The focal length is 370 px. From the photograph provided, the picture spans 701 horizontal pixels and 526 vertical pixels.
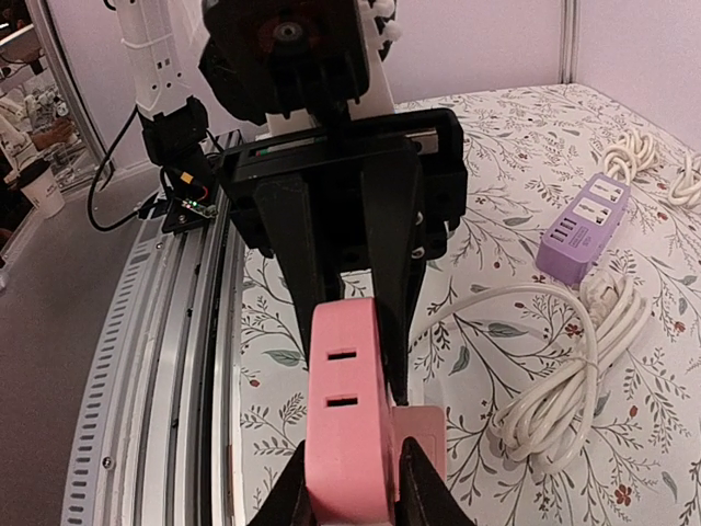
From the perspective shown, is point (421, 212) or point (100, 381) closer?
point (421, 212)

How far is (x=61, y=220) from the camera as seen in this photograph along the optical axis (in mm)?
573

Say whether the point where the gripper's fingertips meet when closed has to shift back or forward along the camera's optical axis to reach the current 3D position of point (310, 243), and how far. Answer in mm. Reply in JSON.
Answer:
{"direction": "forward", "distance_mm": 25}

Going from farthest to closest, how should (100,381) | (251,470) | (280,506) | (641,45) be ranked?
1. (641,45)
2. (100,381)
3. (251,470)
4. (280,506)

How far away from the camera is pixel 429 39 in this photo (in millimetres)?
621

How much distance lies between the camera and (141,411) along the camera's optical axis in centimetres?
26.5

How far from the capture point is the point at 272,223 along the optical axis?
12.3 centimetres

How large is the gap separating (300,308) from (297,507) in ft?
0.203

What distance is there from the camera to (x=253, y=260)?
38.5cm

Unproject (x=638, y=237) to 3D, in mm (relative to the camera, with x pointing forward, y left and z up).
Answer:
(315, -302, 25)

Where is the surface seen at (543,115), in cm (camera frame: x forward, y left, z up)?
(54.5, -32.5, 24.6)

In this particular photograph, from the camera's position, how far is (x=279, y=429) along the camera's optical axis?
245 mm

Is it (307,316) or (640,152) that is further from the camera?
(640,152)

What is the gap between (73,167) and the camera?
787 millimetres

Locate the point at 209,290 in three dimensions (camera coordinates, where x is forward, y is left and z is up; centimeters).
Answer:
(37.0, 14.8, -3.1)

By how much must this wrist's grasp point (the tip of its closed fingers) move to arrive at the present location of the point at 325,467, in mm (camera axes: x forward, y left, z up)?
(-25, 7, 10)

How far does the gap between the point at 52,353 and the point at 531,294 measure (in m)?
0.507

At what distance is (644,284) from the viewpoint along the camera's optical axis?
273mm

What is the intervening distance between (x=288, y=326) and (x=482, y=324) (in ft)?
0.527

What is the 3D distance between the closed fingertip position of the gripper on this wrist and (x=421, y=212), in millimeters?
83

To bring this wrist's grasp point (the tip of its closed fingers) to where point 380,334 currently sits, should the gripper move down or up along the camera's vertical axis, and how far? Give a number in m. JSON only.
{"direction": "up", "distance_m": 0.031}

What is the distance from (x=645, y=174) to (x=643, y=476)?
15.75 inches

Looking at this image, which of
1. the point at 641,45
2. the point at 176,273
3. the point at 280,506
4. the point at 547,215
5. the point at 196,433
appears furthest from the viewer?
the point at 641,45

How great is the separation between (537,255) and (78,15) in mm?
805

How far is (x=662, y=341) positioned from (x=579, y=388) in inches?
4.45

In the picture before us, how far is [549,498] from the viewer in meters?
0.176
